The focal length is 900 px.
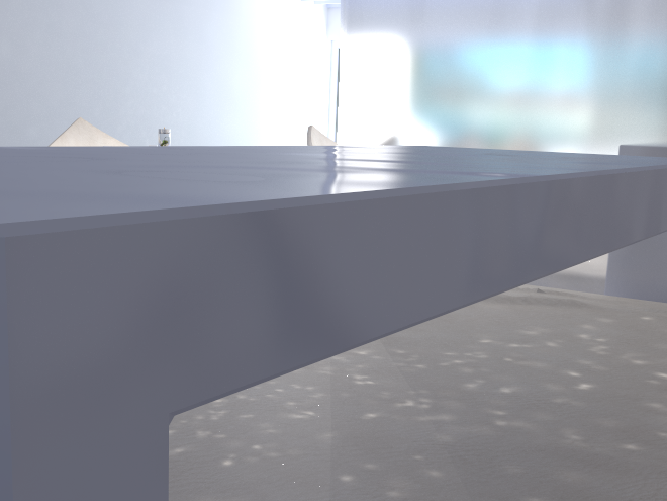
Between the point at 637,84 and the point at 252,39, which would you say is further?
the point at 252,39

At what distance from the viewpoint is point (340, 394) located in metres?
1.22

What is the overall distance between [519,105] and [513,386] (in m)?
1.21

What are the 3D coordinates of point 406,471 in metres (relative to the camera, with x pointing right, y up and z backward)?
(0.08, -0.24, -0.97)

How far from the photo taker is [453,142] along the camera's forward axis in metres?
2.45

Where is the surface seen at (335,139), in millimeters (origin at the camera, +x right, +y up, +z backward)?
(20, 1694, -13827)

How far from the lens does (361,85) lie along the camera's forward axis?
263 cm

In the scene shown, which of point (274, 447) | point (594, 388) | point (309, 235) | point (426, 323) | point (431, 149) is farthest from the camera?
point (426, 323)

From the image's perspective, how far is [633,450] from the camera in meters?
1.07

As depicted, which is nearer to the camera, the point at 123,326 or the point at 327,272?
the point at 123,326

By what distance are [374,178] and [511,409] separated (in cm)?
82

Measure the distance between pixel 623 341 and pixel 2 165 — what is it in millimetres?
1417

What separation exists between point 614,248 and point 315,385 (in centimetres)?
63

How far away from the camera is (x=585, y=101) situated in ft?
7.56

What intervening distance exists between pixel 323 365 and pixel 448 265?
0.96 metres

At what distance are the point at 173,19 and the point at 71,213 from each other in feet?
35.8

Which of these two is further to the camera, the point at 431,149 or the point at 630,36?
the point at 630,36

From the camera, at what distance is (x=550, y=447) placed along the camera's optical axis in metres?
1.06

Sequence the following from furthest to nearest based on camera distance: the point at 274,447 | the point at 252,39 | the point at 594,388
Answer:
the point at 252,39
the point at 594,388
the point at 274,447

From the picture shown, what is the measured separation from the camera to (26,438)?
0.75 feet

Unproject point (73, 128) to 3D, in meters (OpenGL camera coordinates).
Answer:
(-1.61, 0.75, -5.55)

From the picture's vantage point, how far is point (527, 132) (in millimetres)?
2378

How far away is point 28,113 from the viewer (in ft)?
29.5
